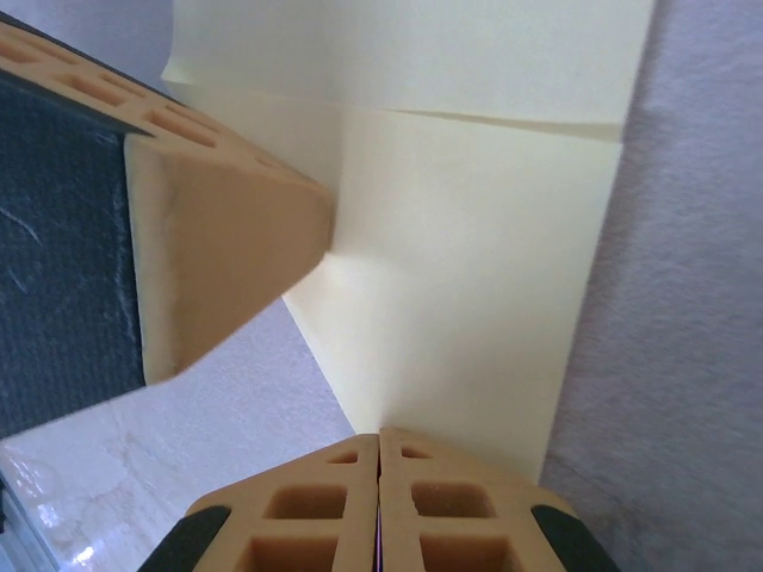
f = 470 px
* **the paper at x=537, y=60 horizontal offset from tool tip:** right: 2.1 centimeters
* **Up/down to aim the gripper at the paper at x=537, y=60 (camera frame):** up
